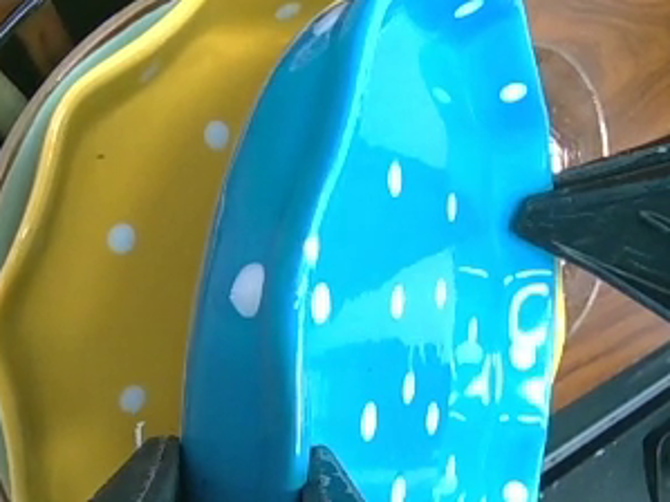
Which of the point at (160, 86) and the point at (518, 68) is at the greater distance from the camera?
The point at (518, 68)
I'd like the distance from the camera to the point at (301, 469). Use inches.
4.7 inches
Say the depth of the point at (238, 391). Use inches.
4.9 inches
